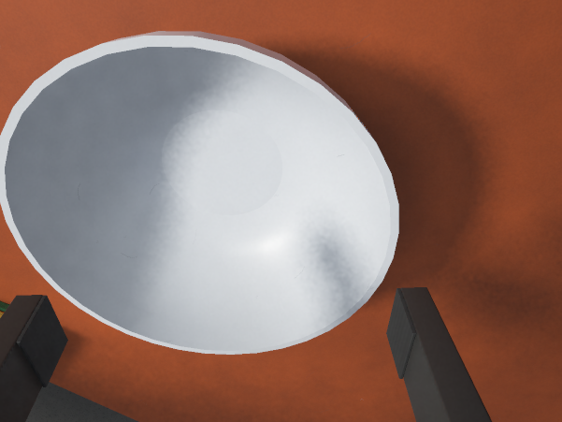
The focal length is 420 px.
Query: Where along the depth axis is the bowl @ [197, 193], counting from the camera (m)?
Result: 0.211 m.
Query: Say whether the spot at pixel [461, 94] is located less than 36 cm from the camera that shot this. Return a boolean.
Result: True
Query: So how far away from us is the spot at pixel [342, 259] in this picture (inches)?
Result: 7.6 in.
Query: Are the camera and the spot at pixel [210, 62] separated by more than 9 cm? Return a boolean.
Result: True
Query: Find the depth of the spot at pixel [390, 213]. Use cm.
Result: 14.7 cm.
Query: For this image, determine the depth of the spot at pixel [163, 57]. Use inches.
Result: 5.9 in.
